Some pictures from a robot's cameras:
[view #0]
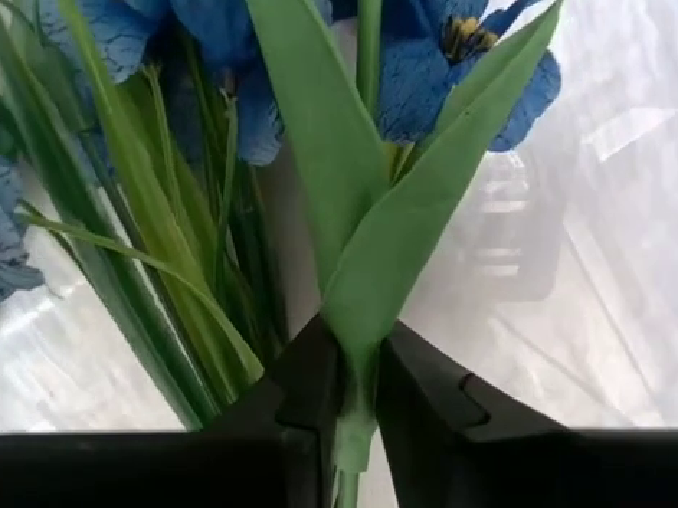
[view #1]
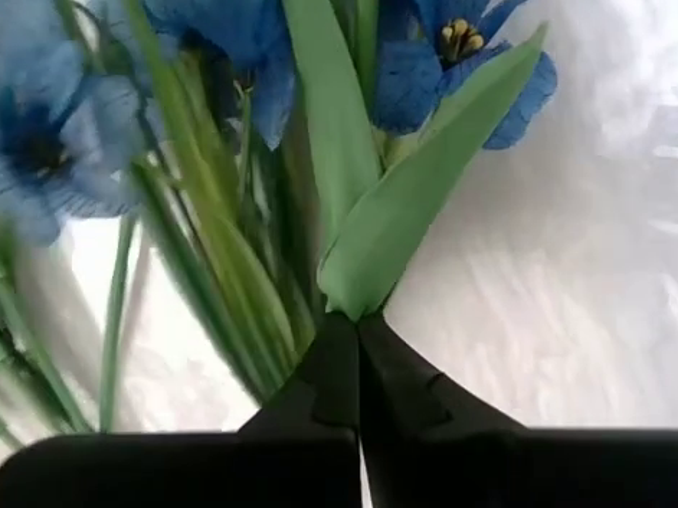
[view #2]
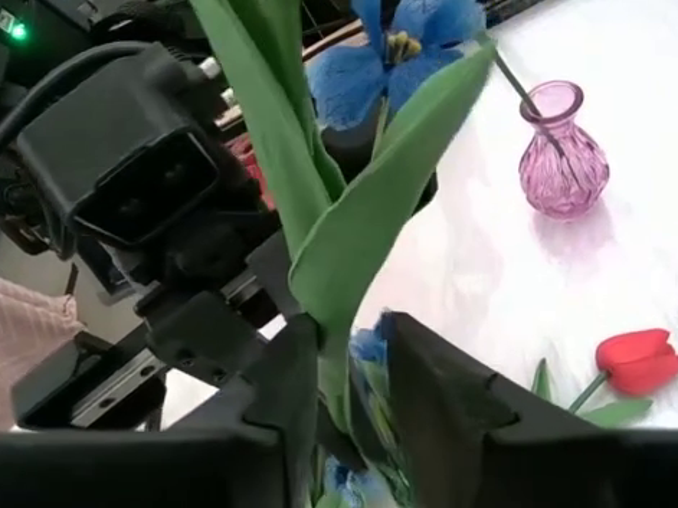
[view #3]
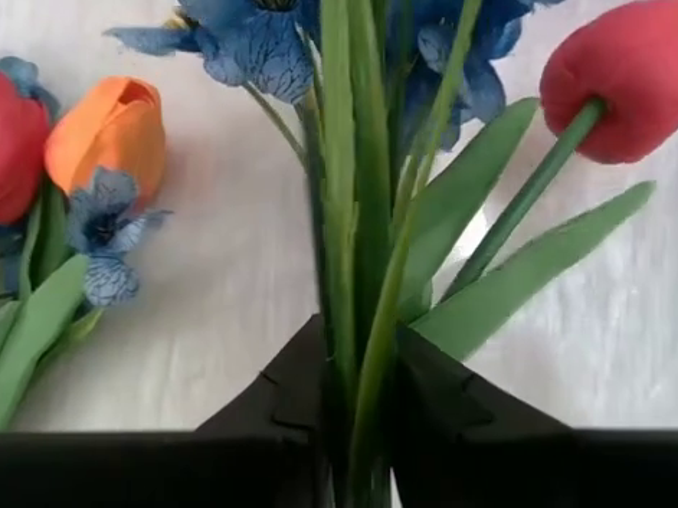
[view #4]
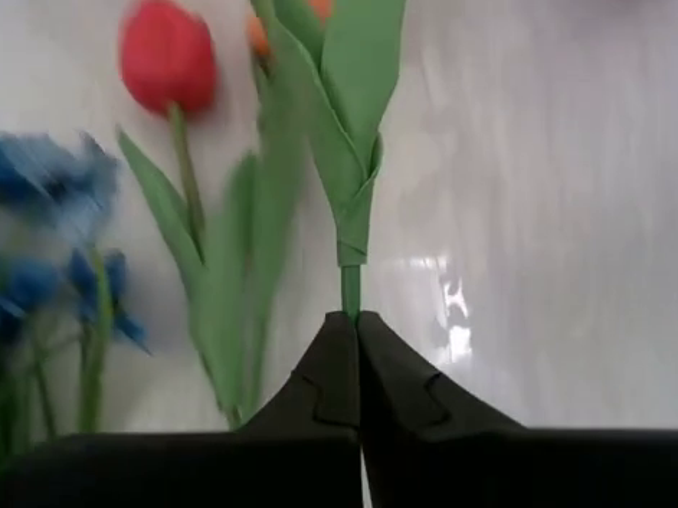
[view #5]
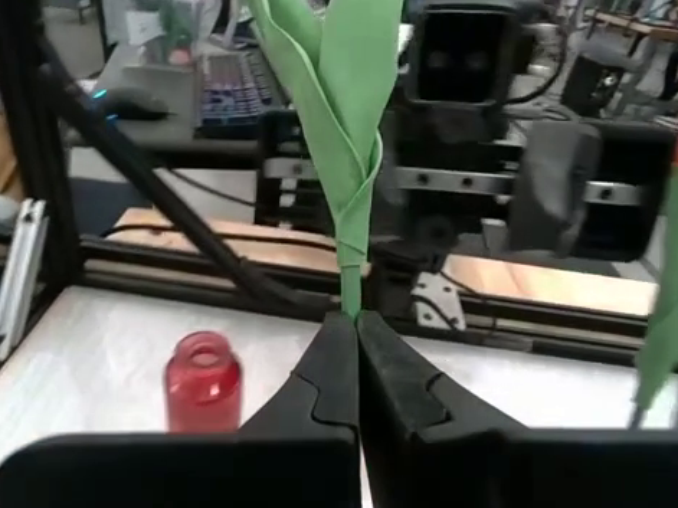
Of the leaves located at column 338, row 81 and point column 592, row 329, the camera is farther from point column 592, row 329.
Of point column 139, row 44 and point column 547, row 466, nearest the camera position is point column 547, row 466.
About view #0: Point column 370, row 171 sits 8.3 centimetres from the camera.
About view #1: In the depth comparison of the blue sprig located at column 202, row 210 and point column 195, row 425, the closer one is the blue sprig located at column 202, row 210.
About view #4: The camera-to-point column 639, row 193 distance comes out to 18.4 centimetres.
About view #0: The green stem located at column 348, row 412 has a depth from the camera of 9.5 centimetres.
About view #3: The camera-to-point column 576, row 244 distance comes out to 14.9 centimetres.
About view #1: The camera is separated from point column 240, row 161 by 10.9 centimetres.
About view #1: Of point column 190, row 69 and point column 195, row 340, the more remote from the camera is point column 195, row 340.
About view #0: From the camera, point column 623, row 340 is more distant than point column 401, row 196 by 4.0 centimetres.
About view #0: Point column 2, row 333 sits 11.5 centimetres from the camera.
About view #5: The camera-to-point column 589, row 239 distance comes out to 21.7 centimetres.
